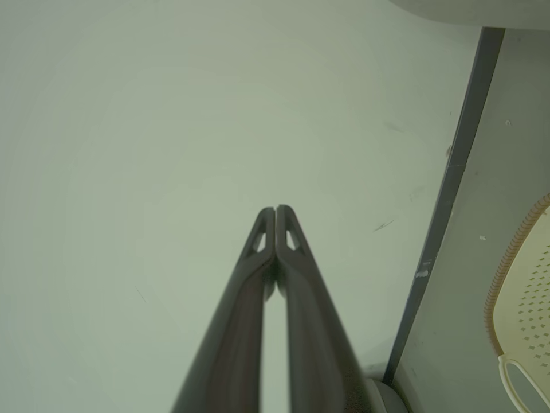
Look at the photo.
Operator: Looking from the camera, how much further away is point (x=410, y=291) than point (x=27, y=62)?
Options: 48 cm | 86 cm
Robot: 48 cm
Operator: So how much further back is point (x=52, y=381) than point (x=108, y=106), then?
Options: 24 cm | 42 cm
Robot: 42 cm
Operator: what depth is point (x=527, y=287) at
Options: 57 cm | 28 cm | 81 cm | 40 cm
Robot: 40 cm
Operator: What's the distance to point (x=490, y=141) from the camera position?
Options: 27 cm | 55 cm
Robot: 55 cm
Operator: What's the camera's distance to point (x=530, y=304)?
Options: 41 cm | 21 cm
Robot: 41 cm
